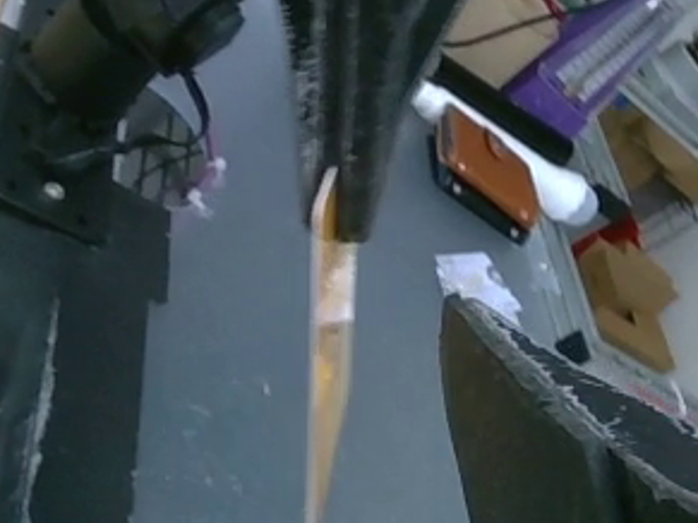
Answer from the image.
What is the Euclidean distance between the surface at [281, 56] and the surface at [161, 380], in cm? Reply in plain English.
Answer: About 34.1 centimetres.
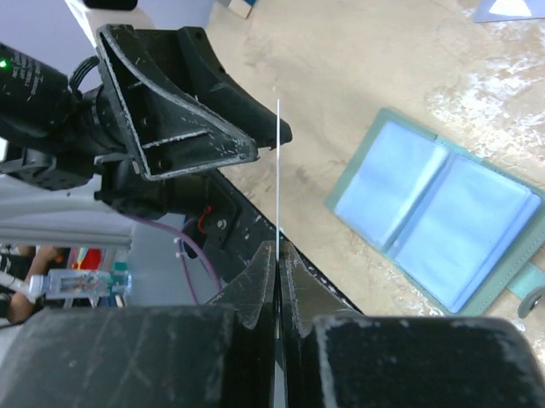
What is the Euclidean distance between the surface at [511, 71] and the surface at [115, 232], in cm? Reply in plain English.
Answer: About 78.3 centimetres.
